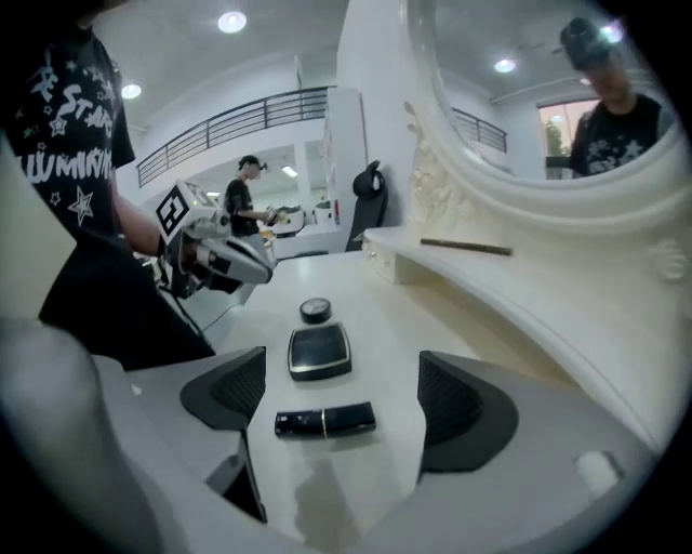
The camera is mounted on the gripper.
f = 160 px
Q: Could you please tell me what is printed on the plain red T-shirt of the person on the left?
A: The T-shirt is actually black, with white lettering and stars.
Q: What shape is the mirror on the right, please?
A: It looks rounded or oval.
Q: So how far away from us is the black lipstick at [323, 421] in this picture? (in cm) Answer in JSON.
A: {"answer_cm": 9.2}
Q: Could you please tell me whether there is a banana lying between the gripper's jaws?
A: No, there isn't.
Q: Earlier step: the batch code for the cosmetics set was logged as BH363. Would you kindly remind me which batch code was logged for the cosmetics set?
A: It was BH363.
